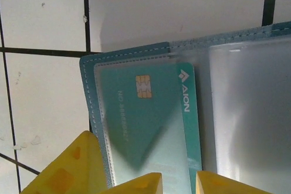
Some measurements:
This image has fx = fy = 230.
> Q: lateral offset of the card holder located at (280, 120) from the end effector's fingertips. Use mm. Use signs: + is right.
37
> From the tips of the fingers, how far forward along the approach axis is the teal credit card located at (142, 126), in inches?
1.2
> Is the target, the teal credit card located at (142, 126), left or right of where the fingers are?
left
